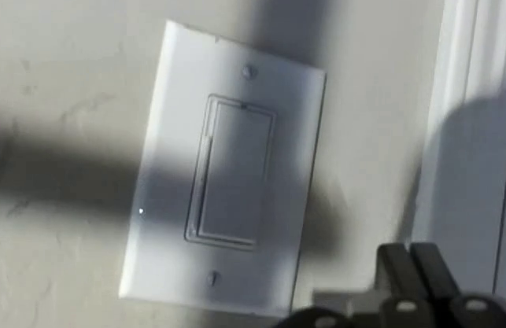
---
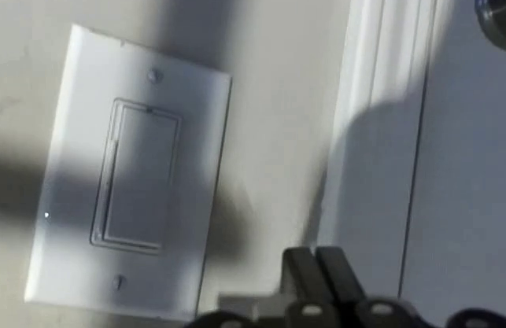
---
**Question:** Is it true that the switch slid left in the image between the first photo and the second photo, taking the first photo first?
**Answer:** yes

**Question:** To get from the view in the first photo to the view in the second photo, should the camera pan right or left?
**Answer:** right

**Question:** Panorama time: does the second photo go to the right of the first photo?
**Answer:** yes

